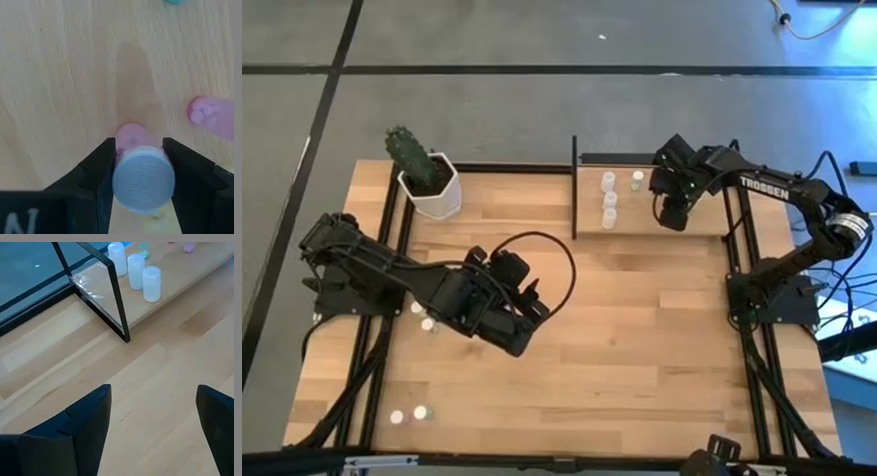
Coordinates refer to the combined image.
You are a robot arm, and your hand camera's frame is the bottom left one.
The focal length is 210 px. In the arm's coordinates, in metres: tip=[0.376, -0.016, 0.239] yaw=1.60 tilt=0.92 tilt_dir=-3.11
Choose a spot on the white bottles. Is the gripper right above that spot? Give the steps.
White bottles: pixel (136, 271)
Going straight down, the gripper lands at: (143, 460)
Offset right in the picture ≈ -0.010 m
Offset up in the picture ≈ 0.310 m
Picture right, in the arm's axes = (cos(yaw), sin(yaw)) = (cos(1.60), sin(1.60)) = (-0.029, 1.000)
Picture up, in the arm's axes = (-sin(yaw), cos(yaw)) = (-1.000, -0.029)
Move = offset right × picture right + offset up × picture up = -0.010 × (-0.029, 1.000) + 0.310 × (-1.000, -0.029) = (-0.310, -0.019) m
Goal = tip + move = (0.376, -0.016) + (-0.310, -0.019) = (0.066, -0.035) m
Distance to move = √((-0.310)² + (-0.019)²) = 0.311 m
Lined up (within 0.02 m)? 0.311 ≥ 0.02, so no
